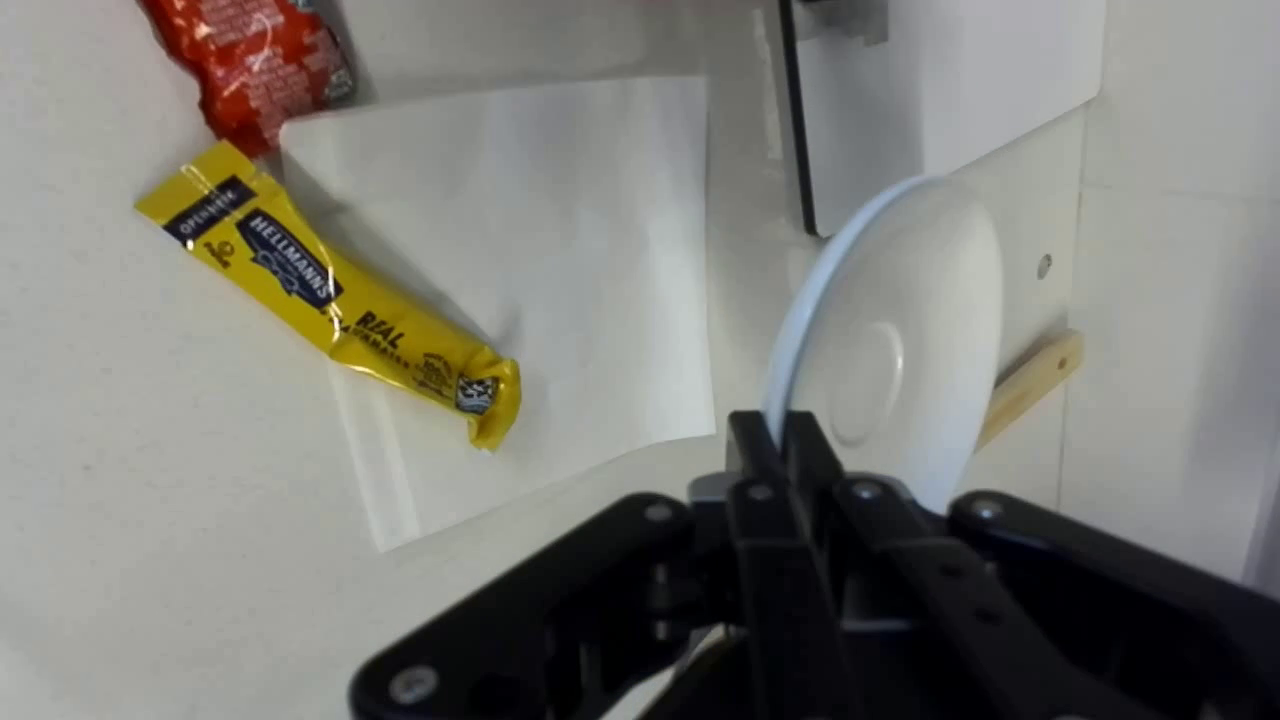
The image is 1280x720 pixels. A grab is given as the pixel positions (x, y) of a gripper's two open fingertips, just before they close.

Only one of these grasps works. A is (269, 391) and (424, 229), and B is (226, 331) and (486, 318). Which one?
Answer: A

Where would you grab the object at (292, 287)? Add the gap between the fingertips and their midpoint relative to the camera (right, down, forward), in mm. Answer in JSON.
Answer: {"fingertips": [[295, 388], [412, 243]], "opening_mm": 46, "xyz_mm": [-72, -12, 183]}

